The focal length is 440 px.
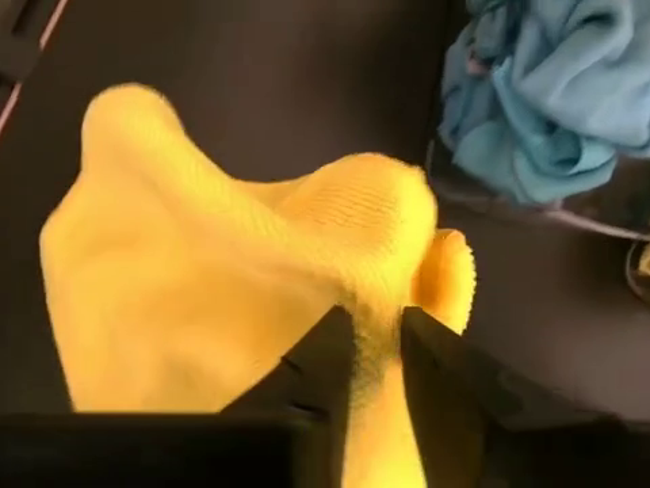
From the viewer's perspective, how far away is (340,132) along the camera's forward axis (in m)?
0.322

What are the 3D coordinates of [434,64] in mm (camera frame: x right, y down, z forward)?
(87, -142, 346)

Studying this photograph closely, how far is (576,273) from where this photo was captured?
1.337 feet

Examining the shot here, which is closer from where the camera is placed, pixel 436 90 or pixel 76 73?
pixel 76 73

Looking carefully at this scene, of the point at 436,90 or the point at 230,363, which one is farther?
the point at 436,90

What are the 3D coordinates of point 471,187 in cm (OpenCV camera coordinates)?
(12.3, -4.7, 36.3)

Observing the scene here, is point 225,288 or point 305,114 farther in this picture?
point 305,114

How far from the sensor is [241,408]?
59mm

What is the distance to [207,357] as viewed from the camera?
0.118 meters

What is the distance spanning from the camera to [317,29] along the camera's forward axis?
12.33 inches

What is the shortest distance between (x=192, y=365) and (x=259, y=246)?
0.130 feet

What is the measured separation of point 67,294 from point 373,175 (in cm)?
10.0

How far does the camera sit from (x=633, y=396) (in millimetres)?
441

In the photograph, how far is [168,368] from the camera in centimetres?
12.3

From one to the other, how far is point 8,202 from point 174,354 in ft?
0.660

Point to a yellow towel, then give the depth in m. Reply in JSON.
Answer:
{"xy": [228, 293], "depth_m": 0.117}

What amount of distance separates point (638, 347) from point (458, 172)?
28.4 cm

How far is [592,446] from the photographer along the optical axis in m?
0.039
